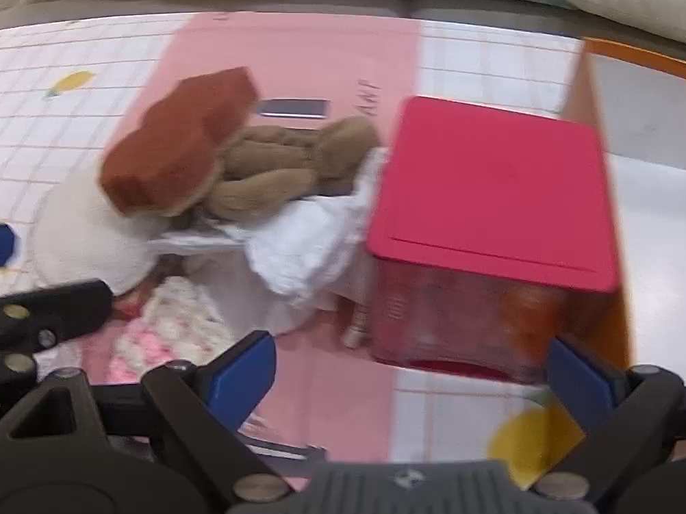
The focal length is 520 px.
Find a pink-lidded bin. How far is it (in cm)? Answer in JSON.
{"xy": [491, 218], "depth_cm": 24.6}
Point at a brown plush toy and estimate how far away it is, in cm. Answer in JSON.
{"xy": [274, 166], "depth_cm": 31.6}
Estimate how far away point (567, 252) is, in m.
0.24
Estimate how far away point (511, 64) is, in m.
0.54
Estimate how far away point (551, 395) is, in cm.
30.8
